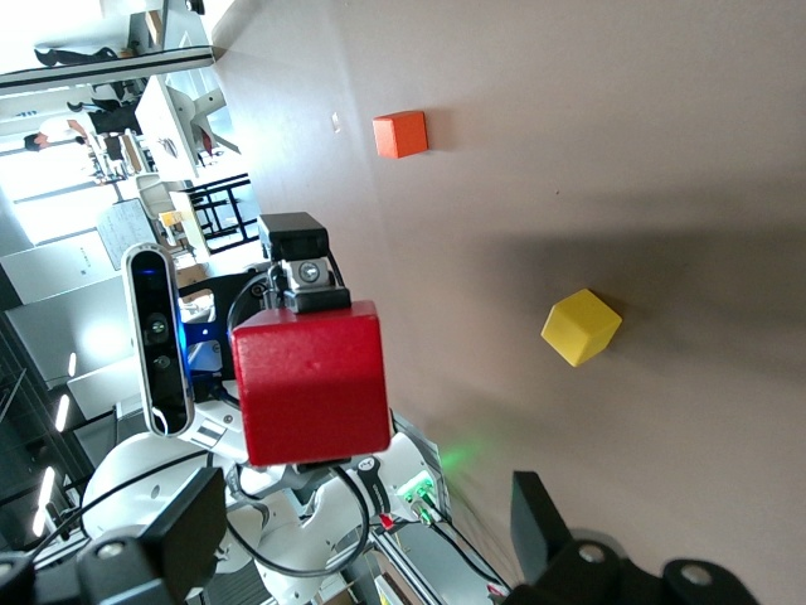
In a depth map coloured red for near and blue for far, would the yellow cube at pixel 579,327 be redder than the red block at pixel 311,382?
No.
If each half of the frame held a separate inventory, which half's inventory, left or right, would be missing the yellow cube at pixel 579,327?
Left.
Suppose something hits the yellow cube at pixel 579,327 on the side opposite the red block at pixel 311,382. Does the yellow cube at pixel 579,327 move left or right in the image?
Left.
